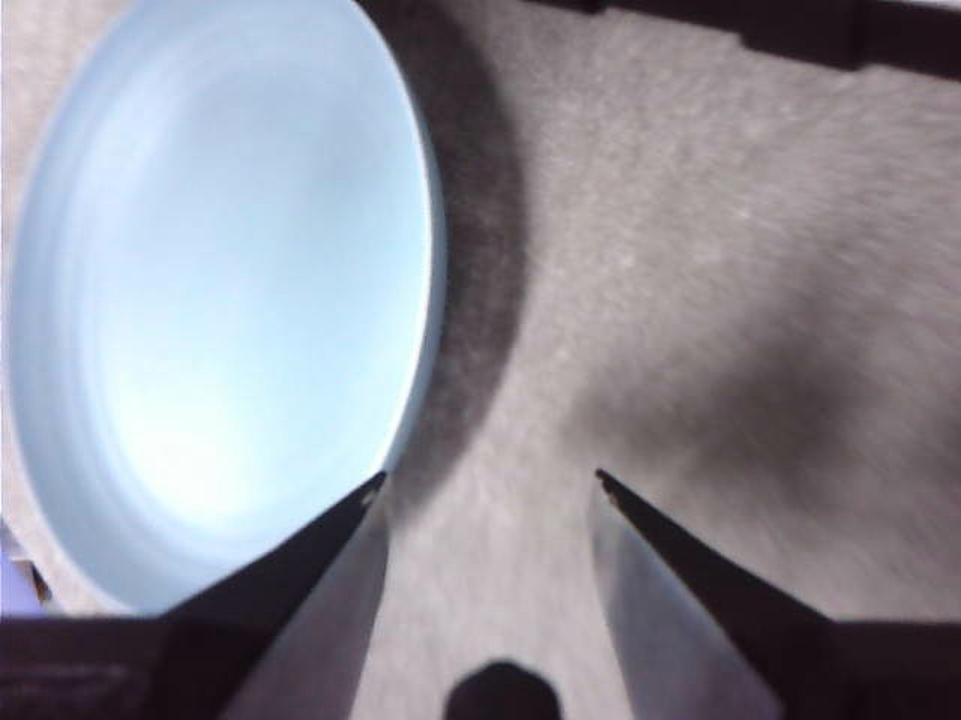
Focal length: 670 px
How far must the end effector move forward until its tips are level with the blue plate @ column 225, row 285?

11.7 centimetres from the fingertips.

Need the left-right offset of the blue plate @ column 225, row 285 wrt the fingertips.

Estimate: 9.0 centimetres to the left.

